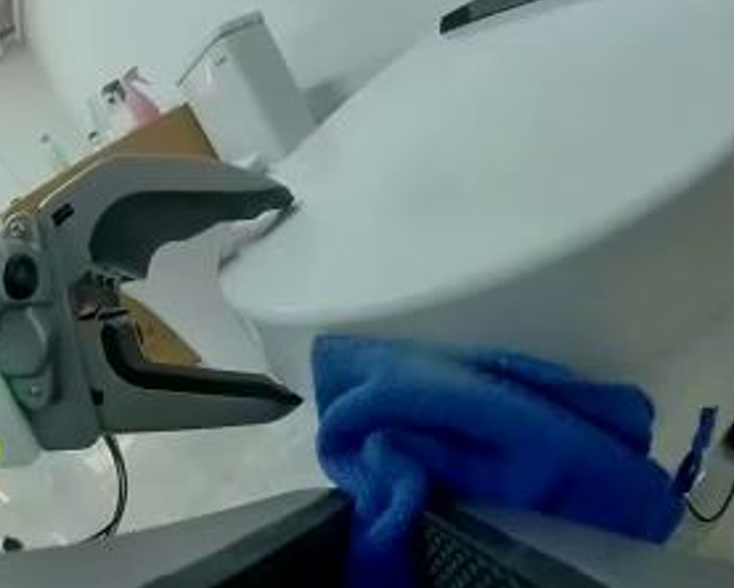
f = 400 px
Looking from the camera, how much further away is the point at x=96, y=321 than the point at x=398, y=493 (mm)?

59 mm

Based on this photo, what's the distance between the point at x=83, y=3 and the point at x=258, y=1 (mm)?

1654 mm

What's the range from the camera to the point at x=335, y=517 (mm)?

91 mm

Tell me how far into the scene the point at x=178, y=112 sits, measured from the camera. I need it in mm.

1059 mm

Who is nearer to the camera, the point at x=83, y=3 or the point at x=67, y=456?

the point at x=67, y=456

